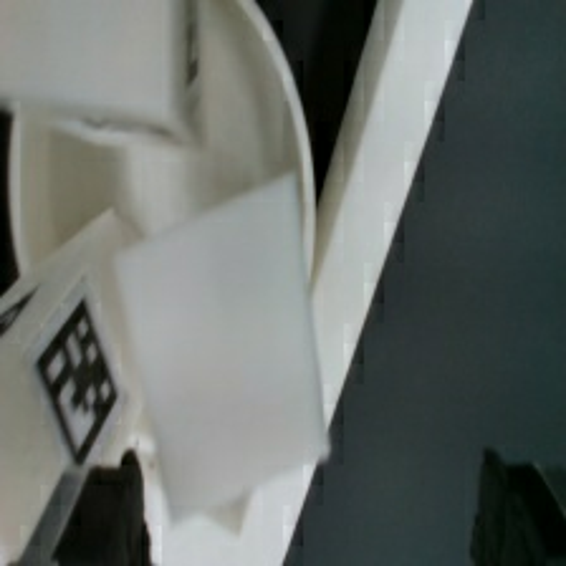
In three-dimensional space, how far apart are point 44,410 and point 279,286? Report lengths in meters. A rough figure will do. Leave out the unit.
0.07
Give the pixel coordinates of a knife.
Not in frame.
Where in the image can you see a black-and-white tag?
77,367
